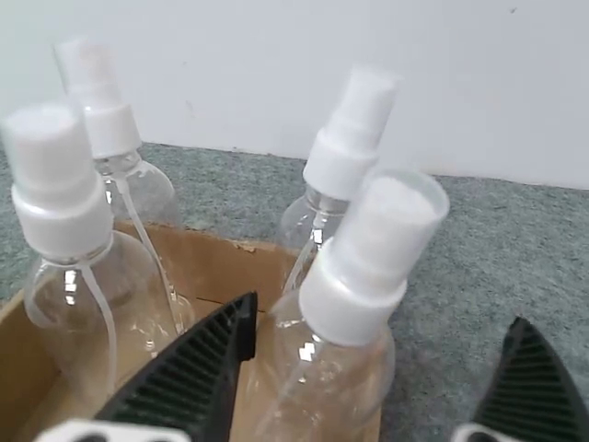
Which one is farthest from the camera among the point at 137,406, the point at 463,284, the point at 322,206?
the point at 463,284

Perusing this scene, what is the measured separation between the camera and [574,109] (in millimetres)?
323

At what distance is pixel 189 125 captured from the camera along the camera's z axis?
1.254ft

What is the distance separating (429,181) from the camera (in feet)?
1.191

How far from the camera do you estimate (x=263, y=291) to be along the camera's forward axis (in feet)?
0.761

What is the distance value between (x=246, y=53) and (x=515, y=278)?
0.262m

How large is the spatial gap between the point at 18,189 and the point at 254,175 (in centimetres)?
25.7

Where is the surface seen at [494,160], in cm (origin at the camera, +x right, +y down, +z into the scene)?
(16.5, -5.3, 35.9)

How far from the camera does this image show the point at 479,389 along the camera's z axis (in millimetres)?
216

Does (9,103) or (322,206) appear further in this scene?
(9,103)

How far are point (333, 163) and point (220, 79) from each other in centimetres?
24.9

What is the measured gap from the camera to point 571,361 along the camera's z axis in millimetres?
231

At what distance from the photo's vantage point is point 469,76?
32.0 cm

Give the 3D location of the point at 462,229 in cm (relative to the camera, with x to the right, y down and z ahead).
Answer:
(12.1, 0.6, 31.5)

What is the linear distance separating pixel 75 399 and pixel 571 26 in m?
0.381

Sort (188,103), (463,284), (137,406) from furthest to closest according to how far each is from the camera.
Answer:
(188,103)
(463,284)
(137,406)

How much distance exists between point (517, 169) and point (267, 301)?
0.845 feet

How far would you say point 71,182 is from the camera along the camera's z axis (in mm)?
105

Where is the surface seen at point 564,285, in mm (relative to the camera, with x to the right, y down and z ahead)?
(172, 42, 274)

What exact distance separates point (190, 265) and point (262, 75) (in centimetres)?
18.8

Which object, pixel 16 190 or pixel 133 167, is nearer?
pixel 16 190

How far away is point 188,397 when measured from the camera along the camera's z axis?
0.289ft

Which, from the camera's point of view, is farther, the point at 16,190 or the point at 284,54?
the point at 284,54
